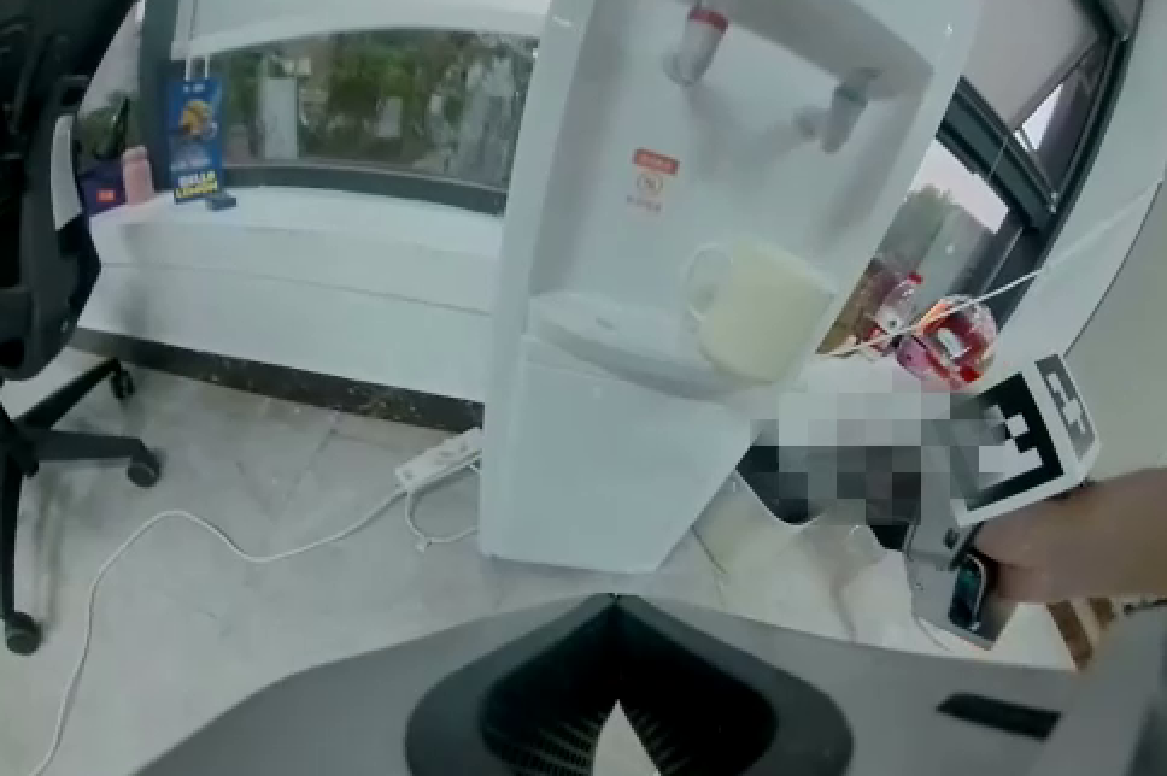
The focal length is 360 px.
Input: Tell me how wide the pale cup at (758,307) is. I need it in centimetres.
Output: approx. 10.9 cm
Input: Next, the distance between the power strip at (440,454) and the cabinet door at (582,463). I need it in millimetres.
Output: approx. 374 mm
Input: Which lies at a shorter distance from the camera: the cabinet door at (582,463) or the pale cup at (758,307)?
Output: the pale cup
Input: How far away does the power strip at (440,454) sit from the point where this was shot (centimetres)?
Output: approx. 65.7 cm
